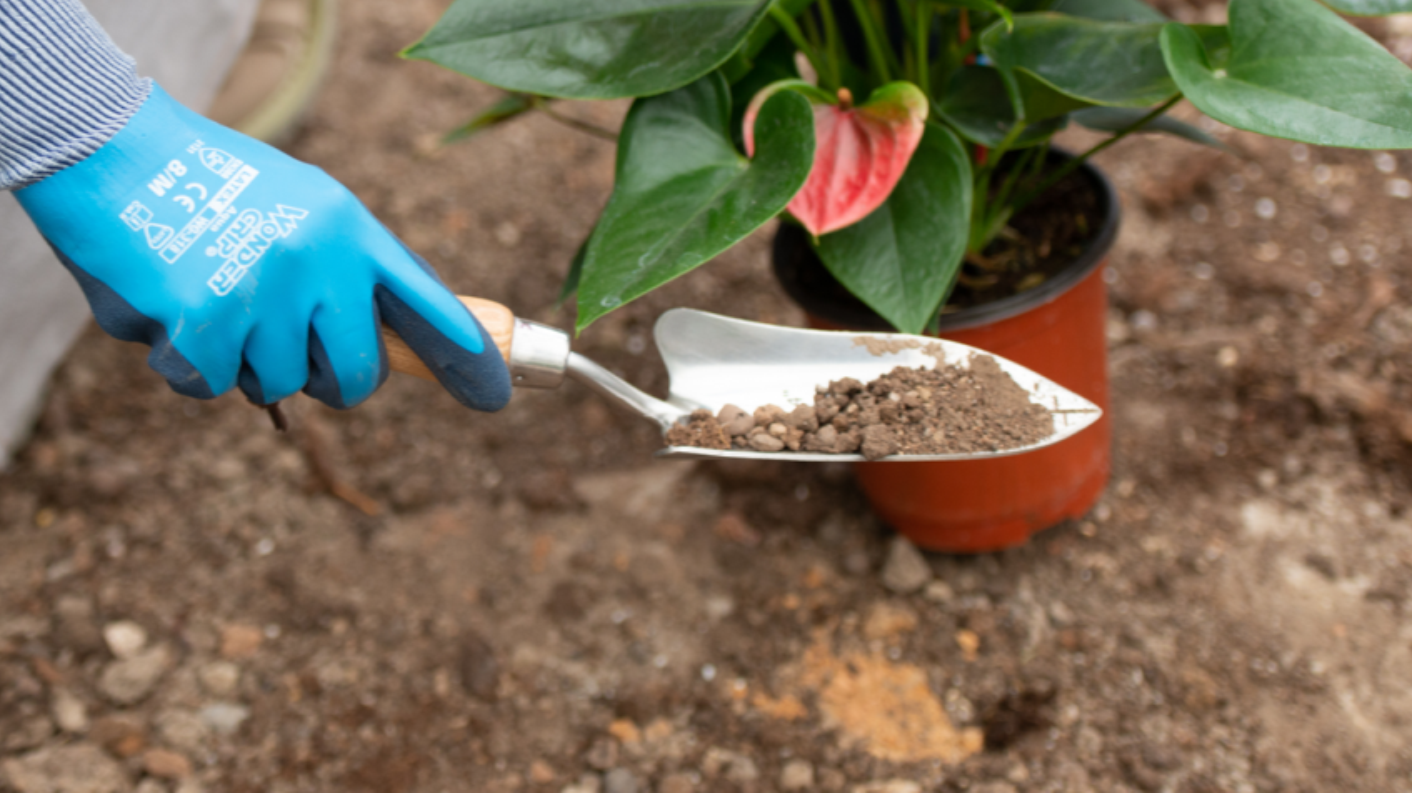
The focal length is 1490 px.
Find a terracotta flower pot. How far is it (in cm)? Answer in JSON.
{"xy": [1014, 335], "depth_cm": 45.8}
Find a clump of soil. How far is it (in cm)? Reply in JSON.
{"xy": [884, 417], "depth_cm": 42.5}
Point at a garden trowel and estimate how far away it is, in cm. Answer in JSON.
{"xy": [746, 370], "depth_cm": 44.9}
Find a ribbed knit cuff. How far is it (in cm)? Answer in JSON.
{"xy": [27, 77], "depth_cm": 40.4}
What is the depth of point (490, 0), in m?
0.432
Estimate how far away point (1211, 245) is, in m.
0.620
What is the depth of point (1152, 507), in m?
0.525
